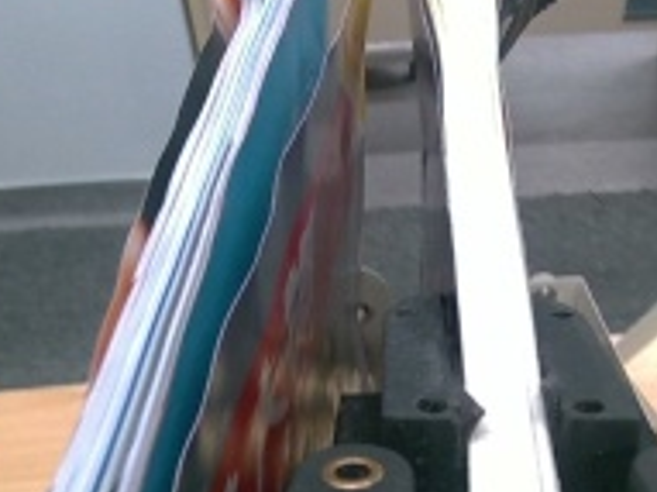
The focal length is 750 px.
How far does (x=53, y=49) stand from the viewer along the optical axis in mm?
1449

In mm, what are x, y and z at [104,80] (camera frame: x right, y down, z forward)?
(-416, -307, 1489)

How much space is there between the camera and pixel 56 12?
4.608 ft

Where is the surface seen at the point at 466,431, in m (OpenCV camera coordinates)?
(0.014, 0.019, 0.074)

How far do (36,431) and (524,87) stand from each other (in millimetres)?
1761

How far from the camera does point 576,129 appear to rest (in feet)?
5.908

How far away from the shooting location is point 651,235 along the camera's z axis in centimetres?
148.1

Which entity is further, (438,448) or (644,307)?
(644,307)

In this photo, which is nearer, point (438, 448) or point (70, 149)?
point (438, 448)

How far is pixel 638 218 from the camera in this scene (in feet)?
5.010

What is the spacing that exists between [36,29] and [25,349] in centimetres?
57.1

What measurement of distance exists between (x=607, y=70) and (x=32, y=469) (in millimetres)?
1939

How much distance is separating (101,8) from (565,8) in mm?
846

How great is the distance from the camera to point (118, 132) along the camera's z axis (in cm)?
156.3

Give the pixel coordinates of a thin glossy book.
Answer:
(497, 246)

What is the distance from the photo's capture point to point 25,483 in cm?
39.7

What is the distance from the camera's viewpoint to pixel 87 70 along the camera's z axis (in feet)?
4.841
